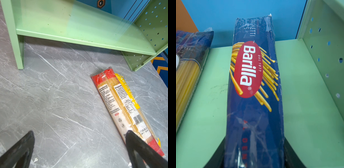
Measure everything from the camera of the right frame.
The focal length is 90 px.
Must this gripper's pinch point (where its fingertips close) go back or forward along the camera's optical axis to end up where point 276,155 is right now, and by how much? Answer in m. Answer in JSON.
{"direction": "back", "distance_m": 0.035}

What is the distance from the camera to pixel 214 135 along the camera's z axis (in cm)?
11.8

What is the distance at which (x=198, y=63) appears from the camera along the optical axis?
15.3 cm

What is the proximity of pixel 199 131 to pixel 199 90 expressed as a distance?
5.9 centimetres

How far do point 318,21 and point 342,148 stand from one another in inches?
6.29

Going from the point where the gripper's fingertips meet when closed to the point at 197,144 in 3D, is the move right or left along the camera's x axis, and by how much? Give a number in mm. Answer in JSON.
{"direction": "left", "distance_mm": 72}

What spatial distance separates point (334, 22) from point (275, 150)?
0.146 meters

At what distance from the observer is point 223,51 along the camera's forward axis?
0.623ft

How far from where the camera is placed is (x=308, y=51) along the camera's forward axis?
18.3cm

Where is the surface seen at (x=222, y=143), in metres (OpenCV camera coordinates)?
(-0.030, 0.044, 0.074)

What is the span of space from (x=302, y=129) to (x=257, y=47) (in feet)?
0.349

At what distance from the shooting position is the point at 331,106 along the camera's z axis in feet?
0.433

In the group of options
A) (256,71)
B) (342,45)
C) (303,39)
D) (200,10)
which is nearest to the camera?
(256,71)

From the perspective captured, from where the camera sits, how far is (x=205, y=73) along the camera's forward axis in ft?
0.541

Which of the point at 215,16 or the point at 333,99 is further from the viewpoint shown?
the point at 215,16

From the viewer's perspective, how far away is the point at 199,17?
0.847 feet

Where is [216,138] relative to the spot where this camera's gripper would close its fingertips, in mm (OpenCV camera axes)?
(-48, 16, 21)

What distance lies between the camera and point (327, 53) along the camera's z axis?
0.136 metres

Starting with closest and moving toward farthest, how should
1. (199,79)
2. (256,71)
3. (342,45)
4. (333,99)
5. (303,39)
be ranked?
(256,71) < (342,45) < (333,99) < (199,79) < (303,39)

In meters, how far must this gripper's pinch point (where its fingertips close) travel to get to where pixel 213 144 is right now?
0.058

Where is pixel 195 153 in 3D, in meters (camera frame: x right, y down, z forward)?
(-0.076, 0.076, 0.110)

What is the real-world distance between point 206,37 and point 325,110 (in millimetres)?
231

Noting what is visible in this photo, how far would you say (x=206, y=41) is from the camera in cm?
17.6

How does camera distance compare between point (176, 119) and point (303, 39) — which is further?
point (303, 39)

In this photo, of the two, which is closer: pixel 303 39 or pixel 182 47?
pixel 182 47

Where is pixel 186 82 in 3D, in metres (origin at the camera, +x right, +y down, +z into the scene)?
(-0.107, -0.002, 0.133)

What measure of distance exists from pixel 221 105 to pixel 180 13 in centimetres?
28.9
